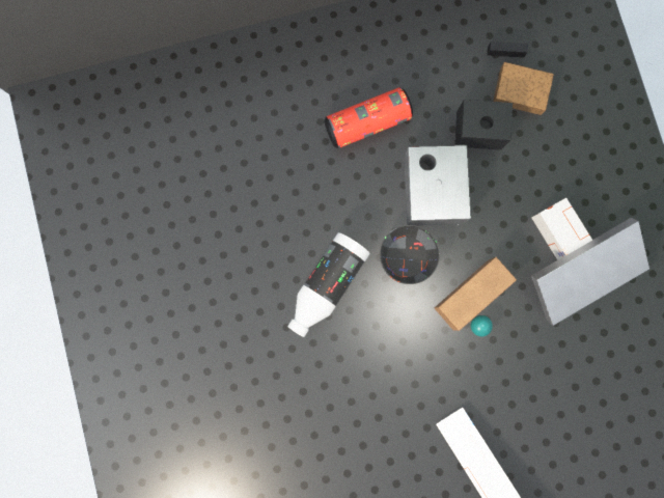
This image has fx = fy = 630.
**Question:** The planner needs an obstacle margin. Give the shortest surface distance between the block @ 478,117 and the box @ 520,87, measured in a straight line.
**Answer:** 14 mm

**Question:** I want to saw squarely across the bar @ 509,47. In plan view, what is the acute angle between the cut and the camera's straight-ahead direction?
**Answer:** 3°

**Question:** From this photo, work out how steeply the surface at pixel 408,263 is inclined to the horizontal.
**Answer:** 0°

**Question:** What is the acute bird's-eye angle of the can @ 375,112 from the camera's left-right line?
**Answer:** 22°

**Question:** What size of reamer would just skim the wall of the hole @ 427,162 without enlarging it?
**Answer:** 26 mm

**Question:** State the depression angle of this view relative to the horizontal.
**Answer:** 84°

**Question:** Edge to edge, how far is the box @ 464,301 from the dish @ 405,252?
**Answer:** 42 mm

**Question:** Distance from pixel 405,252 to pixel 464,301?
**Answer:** 123 mm

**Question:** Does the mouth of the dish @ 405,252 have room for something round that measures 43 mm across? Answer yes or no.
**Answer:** Yes

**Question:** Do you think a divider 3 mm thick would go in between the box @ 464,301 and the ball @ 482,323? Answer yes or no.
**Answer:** Yes

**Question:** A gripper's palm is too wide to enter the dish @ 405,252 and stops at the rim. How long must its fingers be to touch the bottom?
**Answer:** 37 mm

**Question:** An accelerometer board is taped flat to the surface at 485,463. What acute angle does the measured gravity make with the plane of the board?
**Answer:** 81°

